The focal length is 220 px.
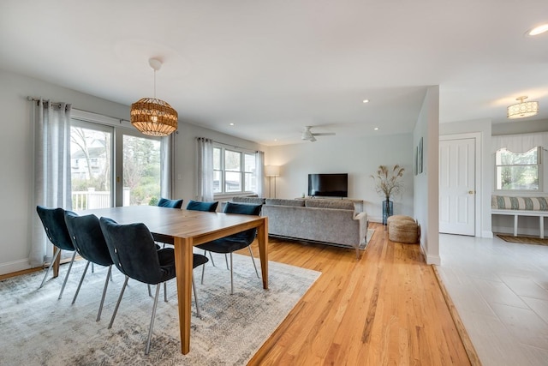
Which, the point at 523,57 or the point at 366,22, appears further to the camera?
the point at 523,57

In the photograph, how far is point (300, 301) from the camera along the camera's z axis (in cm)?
206

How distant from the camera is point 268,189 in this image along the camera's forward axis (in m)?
8.08

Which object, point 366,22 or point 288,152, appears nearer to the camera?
point 366,22

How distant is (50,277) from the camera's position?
253 cm

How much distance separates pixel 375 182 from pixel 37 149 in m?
6.91

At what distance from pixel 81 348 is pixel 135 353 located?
0.38 m

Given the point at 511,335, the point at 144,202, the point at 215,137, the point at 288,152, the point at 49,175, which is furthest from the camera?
the point at 288,152

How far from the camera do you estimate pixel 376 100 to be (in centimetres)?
346

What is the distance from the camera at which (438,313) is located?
73.9 inches

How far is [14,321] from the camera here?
1721mm

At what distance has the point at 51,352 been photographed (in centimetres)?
141

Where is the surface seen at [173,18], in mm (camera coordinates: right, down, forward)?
(-791, -1292, 1715)

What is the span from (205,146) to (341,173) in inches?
159

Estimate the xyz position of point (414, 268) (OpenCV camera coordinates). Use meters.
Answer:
(1.83, 1.11, 2.84)

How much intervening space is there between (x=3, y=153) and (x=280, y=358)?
3.77 meters

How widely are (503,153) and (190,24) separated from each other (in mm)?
6328

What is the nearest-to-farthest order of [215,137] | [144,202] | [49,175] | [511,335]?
1. [511,335]
2. [49,175]
3. [144,202]
4. [215,137]

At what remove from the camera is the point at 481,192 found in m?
4.27

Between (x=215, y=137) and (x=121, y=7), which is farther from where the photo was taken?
(x=215, y=137)

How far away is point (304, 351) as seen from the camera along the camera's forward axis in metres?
1.46

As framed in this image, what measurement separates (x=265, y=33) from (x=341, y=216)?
8.28 feet

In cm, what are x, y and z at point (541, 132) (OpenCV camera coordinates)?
(532, -100, 434)
